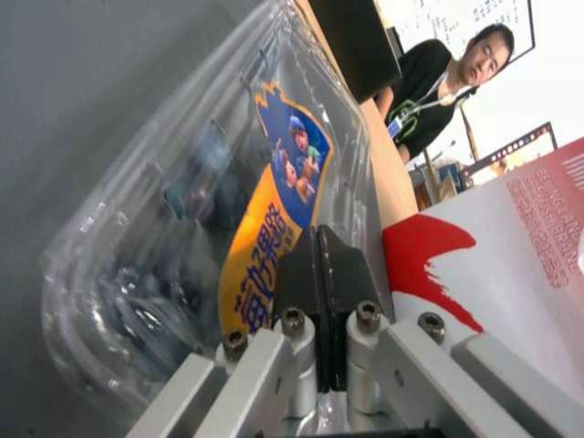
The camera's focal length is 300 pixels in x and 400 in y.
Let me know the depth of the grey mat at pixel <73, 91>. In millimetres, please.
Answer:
101 millimetres
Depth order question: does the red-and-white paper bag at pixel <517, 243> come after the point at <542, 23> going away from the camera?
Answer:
nope
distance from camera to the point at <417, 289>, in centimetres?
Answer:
31.7 centimetres
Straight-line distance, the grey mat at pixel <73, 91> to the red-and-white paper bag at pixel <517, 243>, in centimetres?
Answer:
33.4 centimetres
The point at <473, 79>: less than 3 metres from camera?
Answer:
yep
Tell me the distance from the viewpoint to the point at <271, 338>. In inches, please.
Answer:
3.4 inches
